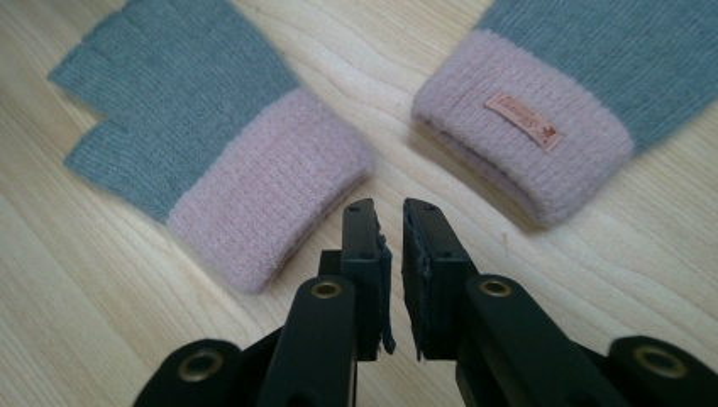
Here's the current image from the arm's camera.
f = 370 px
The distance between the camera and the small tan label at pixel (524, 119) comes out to 14.5 cm.
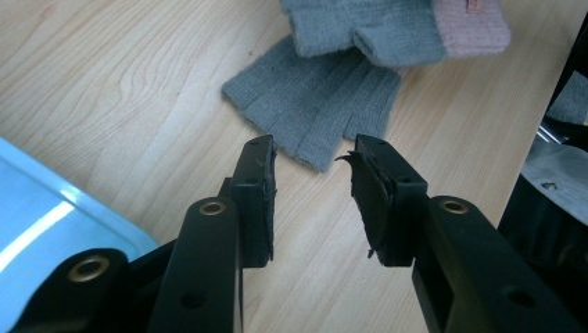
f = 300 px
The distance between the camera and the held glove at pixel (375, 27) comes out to 18.2 cm.
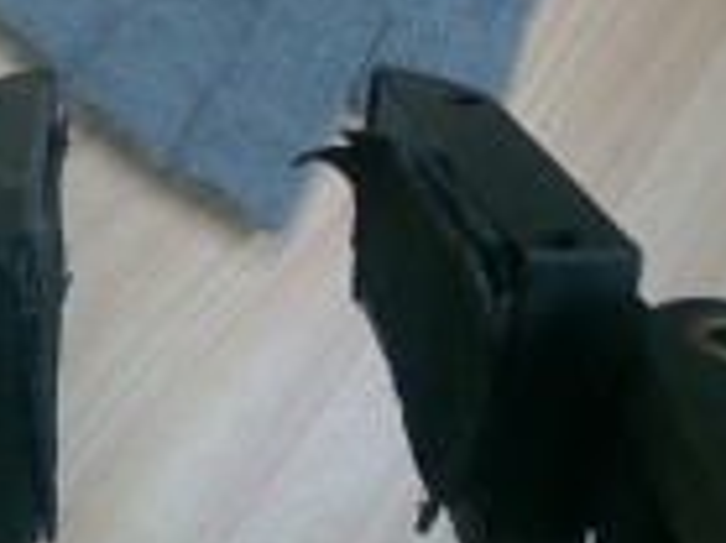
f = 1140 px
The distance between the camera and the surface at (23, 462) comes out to 8.1 cm.
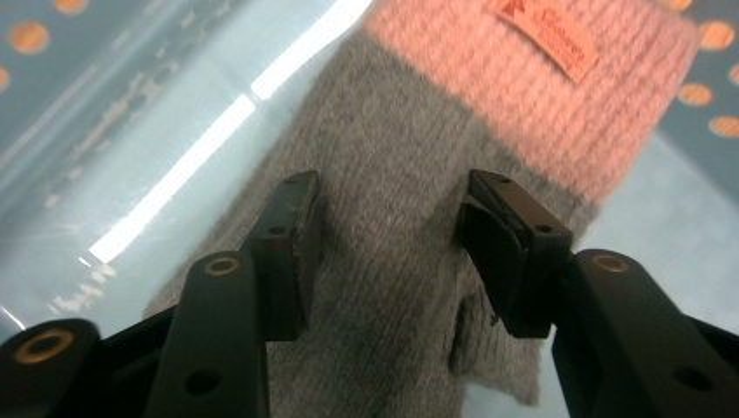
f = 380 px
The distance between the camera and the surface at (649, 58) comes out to 10.6 cm.
